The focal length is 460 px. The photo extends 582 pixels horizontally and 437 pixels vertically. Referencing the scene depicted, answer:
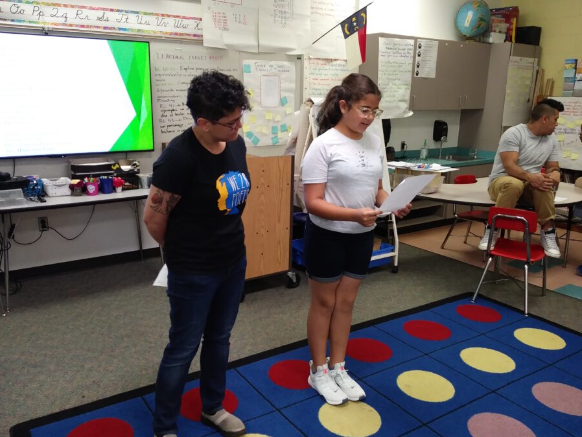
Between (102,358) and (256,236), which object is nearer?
(102,358)

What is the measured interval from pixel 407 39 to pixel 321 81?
1042 mm

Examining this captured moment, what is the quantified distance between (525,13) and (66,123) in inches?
211

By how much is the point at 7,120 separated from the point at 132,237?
129cm

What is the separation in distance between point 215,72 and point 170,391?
43.5 inches

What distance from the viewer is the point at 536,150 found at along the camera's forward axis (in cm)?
353

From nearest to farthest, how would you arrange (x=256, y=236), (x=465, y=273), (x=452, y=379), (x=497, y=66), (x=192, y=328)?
(x=192, y=328)
(x=452, y=379)
(x=256, y=236)
(x=465, y=273)
(x=497, y=66)

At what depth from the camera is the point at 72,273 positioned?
3.62m

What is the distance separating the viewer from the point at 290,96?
429 cm

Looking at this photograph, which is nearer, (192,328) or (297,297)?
(192,328)

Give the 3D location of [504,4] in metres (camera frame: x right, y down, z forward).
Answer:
(2.68, -2.68, 5.80)

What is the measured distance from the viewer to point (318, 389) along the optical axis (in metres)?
2.13

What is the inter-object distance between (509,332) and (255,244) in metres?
1.68

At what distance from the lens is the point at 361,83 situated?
1828 mm

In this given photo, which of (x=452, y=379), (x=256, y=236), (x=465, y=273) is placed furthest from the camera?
(x=465, y=273)

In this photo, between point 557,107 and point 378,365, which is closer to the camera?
point 378,365

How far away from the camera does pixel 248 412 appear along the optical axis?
202 centimetres

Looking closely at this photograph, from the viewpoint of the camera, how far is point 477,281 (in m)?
3.64

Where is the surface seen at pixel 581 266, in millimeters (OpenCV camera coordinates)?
(2434, 399, 3873)

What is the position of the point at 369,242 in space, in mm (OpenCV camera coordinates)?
(339, 103, 2006)

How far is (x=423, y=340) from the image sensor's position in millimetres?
2680

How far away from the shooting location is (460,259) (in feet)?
13.6

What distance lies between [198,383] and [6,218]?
209cm
